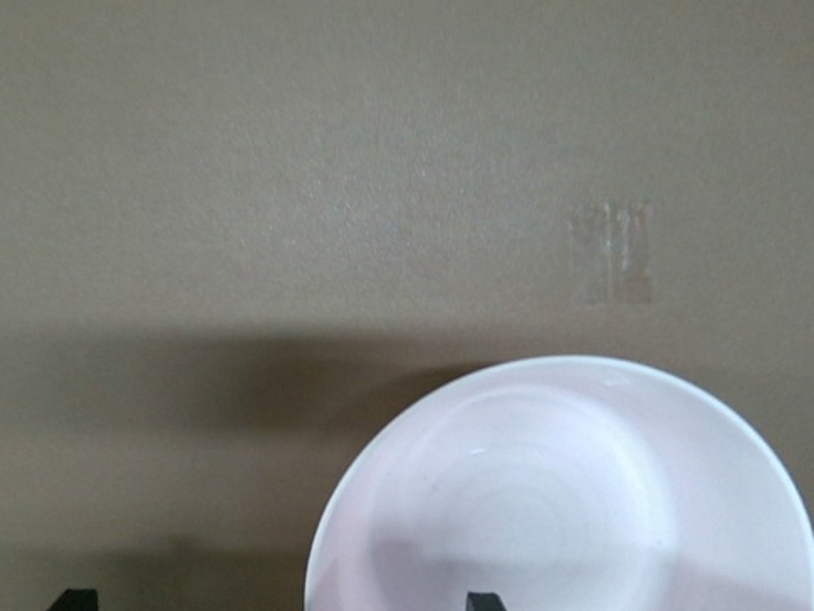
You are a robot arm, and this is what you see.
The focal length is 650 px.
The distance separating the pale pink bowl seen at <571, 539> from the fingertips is 9.1 centimeters.
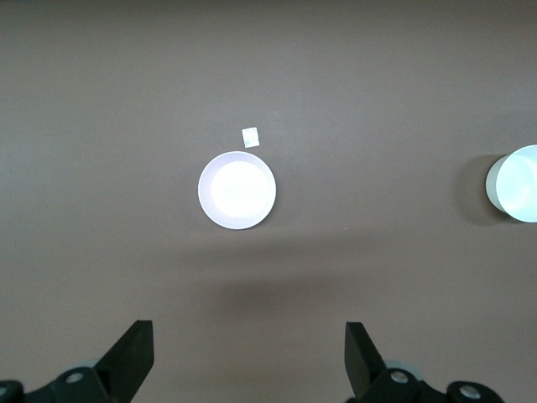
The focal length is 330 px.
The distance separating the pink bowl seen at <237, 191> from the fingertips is 39.1 centimeters.
